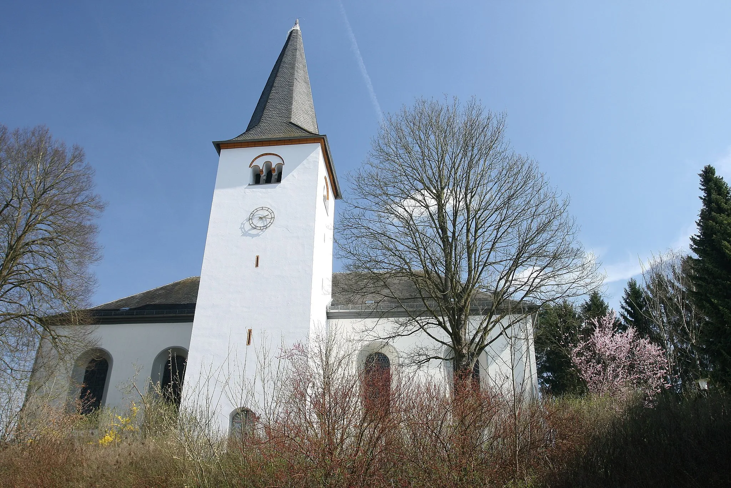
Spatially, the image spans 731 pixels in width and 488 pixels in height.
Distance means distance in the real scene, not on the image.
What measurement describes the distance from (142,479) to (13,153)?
41.3 feet

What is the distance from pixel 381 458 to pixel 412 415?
1021 millimetres

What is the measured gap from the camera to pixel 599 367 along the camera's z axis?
1881 cm

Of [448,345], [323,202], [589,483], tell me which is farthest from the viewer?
[323,202]

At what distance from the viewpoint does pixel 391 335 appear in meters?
13.2

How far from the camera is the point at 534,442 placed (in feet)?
27.1

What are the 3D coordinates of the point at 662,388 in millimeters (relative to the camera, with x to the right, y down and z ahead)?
(11738, 5696, 18875)

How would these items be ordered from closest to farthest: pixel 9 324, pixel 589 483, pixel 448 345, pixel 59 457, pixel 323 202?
pixel 589 483, pixel 59 457, pixel 448 345, pixel 9 324, pixel 323 202

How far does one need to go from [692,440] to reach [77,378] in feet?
61.2

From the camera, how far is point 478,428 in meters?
7.83

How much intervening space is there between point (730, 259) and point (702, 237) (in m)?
1.56

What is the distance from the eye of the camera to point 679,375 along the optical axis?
20969 mm

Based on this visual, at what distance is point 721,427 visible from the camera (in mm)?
7453

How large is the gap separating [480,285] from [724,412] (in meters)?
5.49

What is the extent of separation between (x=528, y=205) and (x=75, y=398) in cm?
1557

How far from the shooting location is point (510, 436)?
8.12 meters

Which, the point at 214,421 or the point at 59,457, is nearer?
the point at 59,457

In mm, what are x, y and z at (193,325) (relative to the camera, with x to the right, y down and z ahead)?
(-5744, 2702, 15938)

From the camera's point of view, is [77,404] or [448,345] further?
[77,404]

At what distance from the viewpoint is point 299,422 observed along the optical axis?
707 cm

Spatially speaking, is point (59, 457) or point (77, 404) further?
point (77, 404)

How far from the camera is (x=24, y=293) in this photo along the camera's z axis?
14500mm

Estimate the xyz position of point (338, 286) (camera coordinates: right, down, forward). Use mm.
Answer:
(-1223, 1912, 21688)
